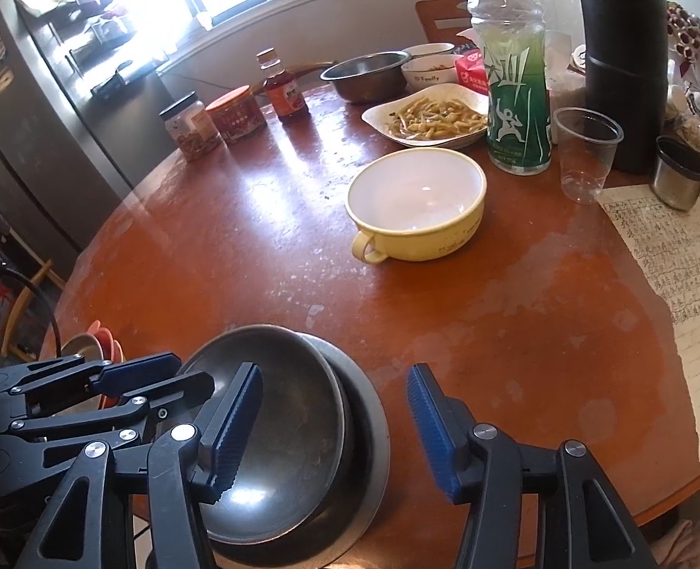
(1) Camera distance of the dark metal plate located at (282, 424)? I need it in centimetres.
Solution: 15.7 centimetres
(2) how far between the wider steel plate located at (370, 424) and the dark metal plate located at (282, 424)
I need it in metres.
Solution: 0.049 metres
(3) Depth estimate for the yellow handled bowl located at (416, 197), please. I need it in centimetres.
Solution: 27.4 centimetres
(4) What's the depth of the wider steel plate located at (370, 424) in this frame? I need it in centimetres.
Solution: 14.2 centimetres
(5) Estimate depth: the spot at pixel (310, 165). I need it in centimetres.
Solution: 40.2 centimetres
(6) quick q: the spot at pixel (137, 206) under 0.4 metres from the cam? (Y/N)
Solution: N
